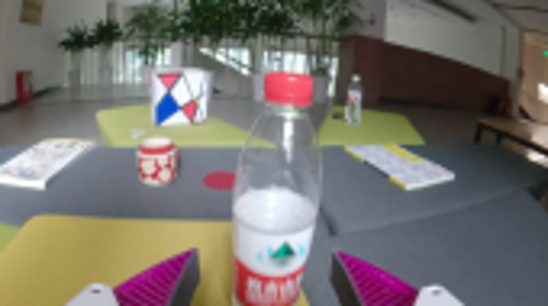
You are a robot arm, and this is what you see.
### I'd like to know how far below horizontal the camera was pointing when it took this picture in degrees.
19 degrees.

